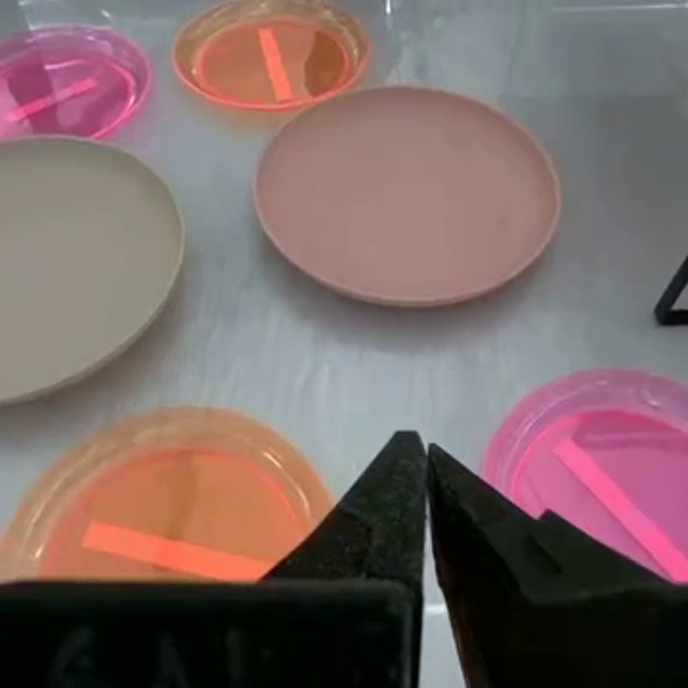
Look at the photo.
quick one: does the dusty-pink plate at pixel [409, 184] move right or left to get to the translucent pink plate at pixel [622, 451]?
Right
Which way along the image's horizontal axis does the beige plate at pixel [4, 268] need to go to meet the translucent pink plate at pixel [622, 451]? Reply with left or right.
Right
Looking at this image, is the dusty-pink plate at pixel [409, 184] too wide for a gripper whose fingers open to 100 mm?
Yes
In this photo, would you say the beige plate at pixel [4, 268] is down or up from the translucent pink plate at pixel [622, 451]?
Up
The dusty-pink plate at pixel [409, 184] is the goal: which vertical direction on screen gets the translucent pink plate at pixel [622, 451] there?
Up
